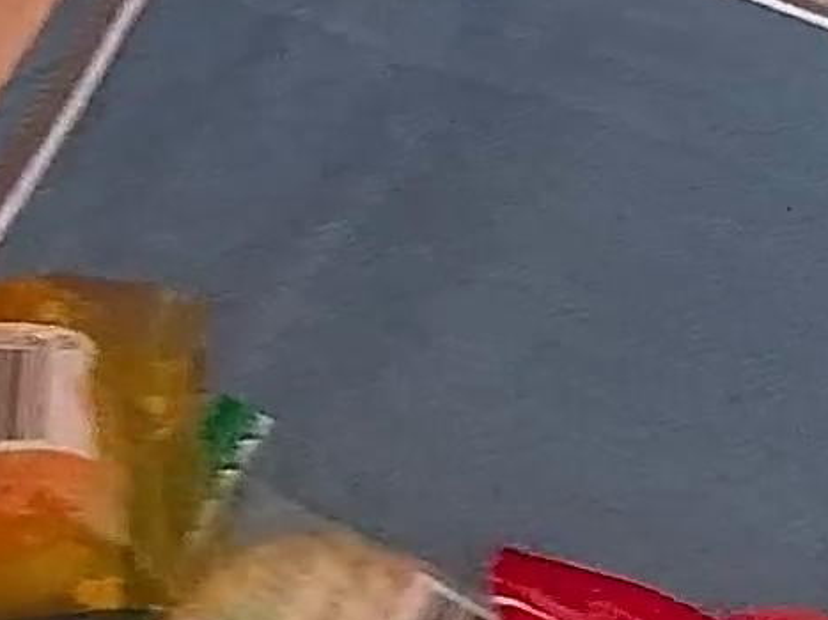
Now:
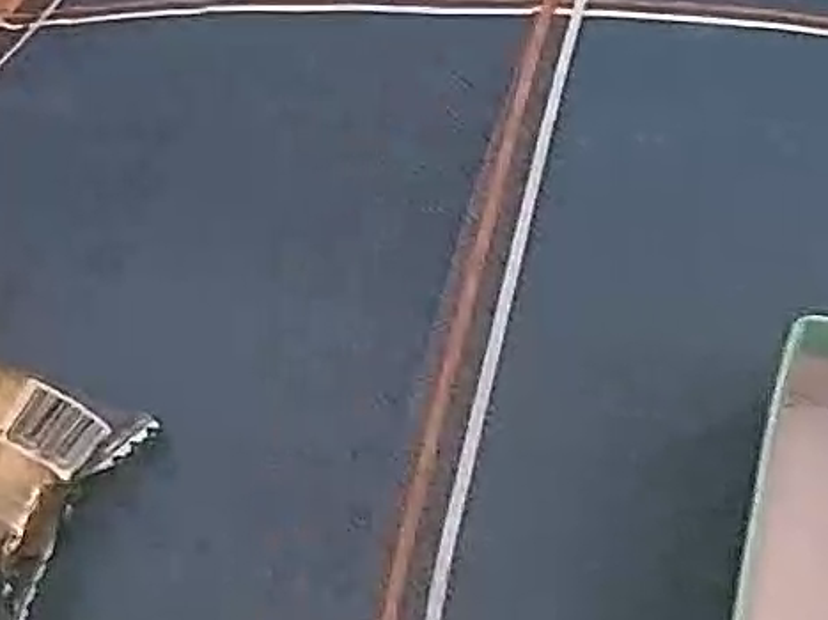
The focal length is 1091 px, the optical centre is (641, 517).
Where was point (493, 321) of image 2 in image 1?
out of view
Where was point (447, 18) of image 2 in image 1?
out of view
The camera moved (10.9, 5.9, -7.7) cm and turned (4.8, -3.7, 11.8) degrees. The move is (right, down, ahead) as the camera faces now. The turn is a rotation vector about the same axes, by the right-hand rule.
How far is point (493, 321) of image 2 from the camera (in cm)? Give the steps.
In image 1: out of view, so can't triangulate
Depth ≈ 26.6 cm
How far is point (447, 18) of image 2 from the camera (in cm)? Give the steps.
In image 1: out of view, so can't triangulate
Depth ≈ 31.9 cm
